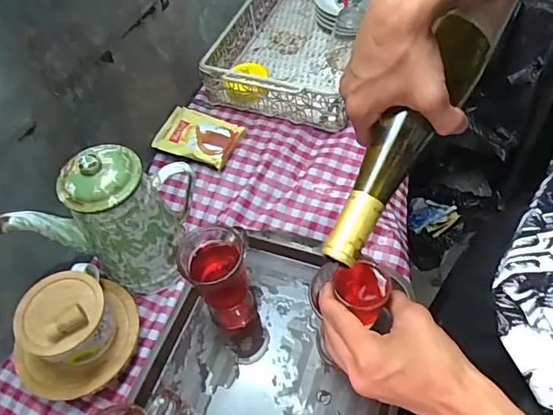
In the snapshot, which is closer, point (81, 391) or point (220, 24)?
point (81, 391)

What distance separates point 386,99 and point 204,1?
49.8cm

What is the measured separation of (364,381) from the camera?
323mm

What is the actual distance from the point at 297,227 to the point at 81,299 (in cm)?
29.8

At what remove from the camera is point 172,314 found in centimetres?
58.2

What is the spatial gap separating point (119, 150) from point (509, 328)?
1.408 ft

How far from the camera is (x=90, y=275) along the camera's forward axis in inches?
20.93

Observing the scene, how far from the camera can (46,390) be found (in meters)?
0.52

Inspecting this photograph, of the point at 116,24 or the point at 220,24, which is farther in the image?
the point at 220,24

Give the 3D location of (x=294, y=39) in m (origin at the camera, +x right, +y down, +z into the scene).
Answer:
(0.036, -0.327, 0.859)

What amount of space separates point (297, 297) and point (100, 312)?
250 mm

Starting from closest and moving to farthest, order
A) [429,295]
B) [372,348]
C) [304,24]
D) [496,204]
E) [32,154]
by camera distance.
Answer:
[372,348] < [32,154] < [304,24] < [496,204] < [429,295]

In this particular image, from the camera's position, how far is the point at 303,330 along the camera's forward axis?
1.886ft

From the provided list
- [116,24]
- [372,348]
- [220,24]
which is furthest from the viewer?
[220,24]

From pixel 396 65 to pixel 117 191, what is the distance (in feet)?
1.04

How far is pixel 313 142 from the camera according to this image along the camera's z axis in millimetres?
720

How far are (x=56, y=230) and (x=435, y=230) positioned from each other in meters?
0.98

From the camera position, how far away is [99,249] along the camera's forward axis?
54.7 cm

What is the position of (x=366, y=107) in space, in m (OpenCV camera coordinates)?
(0.072, -0.080, 0.354)

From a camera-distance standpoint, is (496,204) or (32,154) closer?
(32,154)

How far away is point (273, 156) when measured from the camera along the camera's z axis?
0.69 m

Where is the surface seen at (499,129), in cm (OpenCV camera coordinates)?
(52.0, -18.2, 102.7)

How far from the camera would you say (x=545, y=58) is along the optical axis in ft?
2.99
